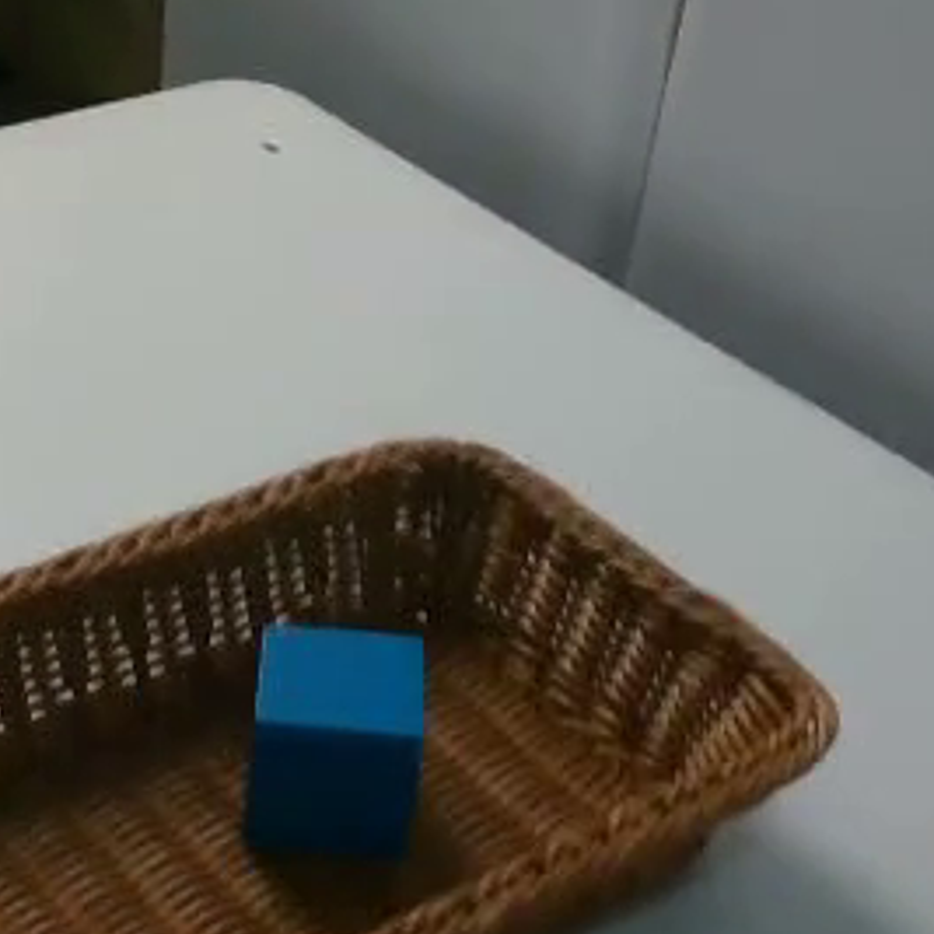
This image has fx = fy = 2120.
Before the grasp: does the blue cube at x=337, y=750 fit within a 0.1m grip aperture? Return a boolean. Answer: true
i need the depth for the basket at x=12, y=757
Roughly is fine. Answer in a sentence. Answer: The distance between the lens and the basket at x=12, y=757 is 0.68m.
